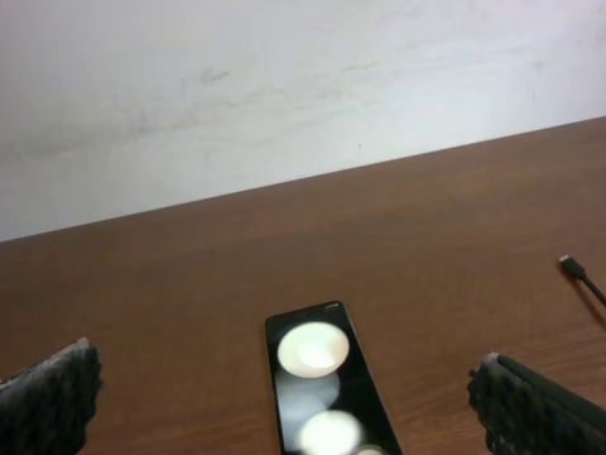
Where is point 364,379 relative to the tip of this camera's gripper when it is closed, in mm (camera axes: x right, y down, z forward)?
(47, 75, 199)

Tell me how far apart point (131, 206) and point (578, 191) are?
0.596 metres

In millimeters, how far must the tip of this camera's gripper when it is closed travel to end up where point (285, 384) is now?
224

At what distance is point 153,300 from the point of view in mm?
424

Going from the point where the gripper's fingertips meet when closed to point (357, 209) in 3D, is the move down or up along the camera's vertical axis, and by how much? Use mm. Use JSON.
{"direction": "up", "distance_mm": 57}

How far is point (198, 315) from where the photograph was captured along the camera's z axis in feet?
1.283

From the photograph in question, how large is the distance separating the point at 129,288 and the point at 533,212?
448 mm

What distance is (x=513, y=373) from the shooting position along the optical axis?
0.283ft

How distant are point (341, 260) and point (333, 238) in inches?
1.87

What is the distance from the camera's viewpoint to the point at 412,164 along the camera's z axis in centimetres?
60.2

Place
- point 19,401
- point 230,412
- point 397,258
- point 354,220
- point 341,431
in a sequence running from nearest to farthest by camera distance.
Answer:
point 19,401
point 341,431
point 230,412
point 397,258
point 354,220

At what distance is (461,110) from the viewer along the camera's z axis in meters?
0.606

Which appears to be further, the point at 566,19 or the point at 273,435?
the point at 566,19

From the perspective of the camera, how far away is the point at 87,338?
15.36 inches

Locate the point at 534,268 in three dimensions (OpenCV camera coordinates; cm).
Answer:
(20.6, 3.6, 36.6)

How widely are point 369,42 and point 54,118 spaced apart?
0.438 metres

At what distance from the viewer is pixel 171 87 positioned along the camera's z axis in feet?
1.792

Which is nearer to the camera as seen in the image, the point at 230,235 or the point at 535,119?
the point at 230,235

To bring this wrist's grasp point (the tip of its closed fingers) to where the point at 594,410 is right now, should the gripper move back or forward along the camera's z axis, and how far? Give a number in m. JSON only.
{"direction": "back", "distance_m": 0.027}

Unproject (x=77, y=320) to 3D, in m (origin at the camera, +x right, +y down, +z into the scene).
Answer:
(-0.234, 0.096, 0.417)

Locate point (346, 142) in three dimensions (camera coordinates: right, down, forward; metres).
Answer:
(0.064, -0.126, 0.610)

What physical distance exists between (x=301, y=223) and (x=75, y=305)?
27.3 centimetres

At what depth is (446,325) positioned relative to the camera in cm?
32.7

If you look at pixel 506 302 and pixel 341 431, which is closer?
pixel 341 431

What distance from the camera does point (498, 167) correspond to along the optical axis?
0.546 m

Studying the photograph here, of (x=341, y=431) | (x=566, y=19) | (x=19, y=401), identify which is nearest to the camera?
(x=19, y=401)

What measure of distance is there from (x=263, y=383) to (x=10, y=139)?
51.1 cm
